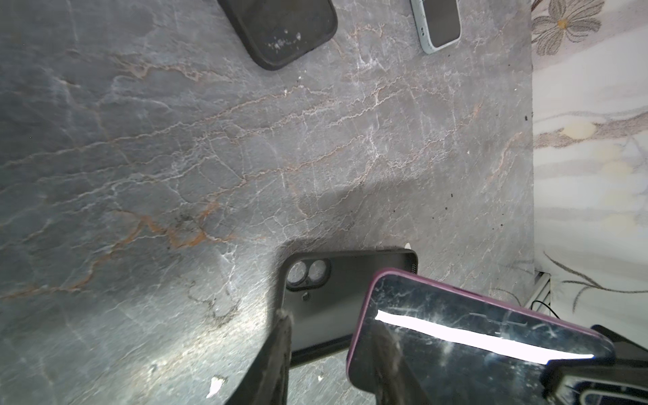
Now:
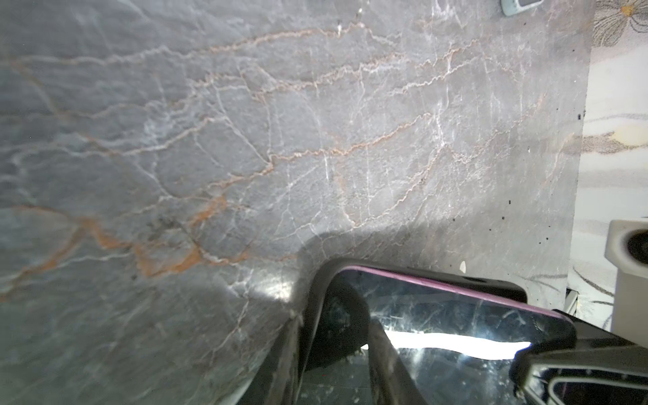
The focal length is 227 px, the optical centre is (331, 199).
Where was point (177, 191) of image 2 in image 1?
[189, 199]
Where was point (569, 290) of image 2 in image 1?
[541, 272]
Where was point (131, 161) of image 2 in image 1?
[165, 184]
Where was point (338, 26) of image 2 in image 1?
[284, 90]
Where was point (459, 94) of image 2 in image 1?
[389, 118]
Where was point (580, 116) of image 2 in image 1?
[527, 118]
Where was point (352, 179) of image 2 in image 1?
[302, 186]
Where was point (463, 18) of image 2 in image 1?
[386, 64]
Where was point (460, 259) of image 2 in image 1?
[404, 241]
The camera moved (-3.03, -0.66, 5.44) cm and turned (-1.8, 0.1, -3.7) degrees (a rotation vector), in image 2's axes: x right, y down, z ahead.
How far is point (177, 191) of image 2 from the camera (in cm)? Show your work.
Same point in image 1: (189, 199)
Lens distortion: small
With the camera's turn undone = (189, 199) rotated by (1.8, -0.1, 3.7) degrees = (189, 183)
Shift in x = 189 - 177 = 12 px
Pixels from centre = 189 - 331 = -142 px
Depth = (focal length × move right - pixels from centre × move ahead) / shift = (227 × (-3.03) - (-142) × 5.44) / 12 = (-687.81 - (-772.48)) / 12 = 84.67 / 12 = 7.1 cm
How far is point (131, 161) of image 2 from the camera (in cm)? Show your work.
Same point in image 1: (165, 184)
Lens distortion: small
With the camera's turn undone = (165, 184) rotated by (1.8, -0.1, 3.7) degrees = (165, 166)
Shift in x = 165 - 131 = 34 px
Pixels from centre = 165 - 331 = -166 px
Depth = (focal length × move right - pixels from centre × move ahead) / shift = (227 × (-3.03) - (-166) × 5.44) / 34 = (-687.81 - (-903.04)) / 34 = 215.23 / 34 = 6.3 cm
